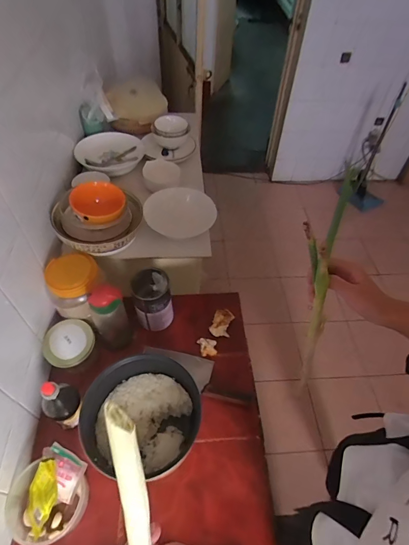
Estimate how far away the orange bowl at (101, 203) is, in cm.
82.3
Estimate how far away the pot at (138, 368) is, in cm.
69.1
